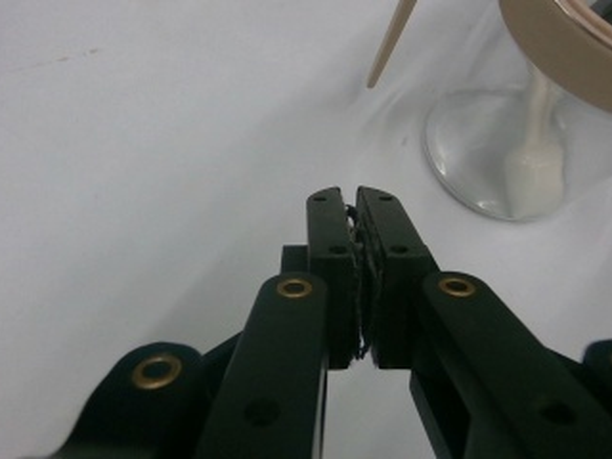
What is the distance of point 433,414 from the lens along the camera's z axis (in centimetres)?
6.9

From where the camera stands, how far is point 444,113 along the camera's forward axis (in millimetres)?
203

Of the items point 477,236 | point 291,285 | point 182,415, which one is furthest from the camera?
point 477,236

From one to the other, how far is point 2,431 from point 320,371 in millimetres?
138

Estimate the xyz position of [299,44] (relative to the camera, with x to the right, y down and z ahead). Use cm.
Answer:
(-0.3, -9.6, 21.6)

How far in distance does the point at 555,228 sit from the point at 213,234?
0.506 ft

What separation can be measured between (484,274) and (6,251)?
19.2 cm

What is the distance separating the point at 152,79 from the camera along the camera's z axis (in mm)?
199

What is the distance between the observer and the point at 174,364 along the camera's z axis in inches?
2.34

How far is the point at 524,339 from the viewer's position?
2.33 inches

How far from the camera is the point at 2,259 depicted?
0.160 metres

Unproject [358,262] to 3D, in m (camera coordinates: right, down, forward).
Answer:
(0.011, 0.007, 0.088)

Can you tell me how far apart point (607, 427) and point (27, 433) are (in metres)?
0.162

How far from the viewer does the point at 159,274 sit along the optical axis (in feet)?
0.534

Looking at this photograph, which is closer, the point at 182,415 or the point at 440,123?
the point at 182,415

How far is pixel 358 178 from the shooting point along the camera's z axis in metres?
0.188

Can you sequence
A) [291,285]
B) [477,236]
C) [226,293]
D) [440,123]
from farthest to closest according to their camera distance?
[440,123], [477,236], [226,293], [291,285]

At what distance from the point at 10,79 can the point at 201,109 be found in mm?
87

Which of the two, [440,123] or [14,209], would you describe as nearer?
[14,209]

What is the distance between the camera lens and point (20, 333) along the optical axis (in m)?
0.150

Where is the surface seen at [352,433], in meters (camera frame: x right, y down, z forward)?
(0.017, 0.073, 0.147)

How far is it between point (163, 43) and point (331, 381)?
178mm

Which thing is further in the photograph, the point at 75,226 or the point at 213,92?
the point at 213,92
